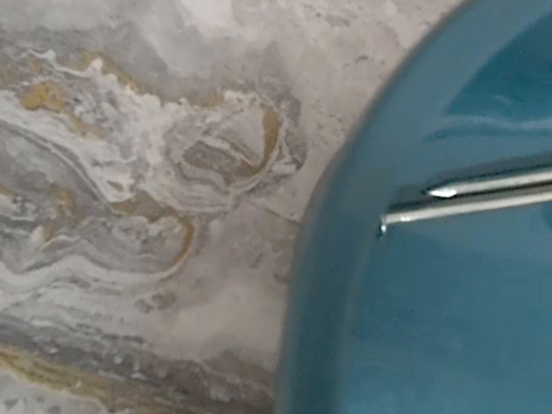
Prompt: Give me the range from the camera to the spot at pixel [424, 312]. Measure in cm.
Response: 11.9 cm

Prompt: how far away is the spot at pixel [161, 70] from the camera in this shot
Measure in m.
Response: 0.113 m

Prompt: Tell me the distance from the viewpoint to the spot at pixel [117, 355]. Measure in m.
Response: 0.118 m

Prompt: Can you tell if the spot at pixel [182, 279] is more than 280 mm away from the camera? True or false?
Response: False

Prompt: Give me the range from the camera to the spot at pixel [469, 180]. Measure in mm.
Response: 119 mm

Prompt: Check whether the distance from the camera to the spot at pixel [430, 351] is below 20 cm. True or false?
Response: True

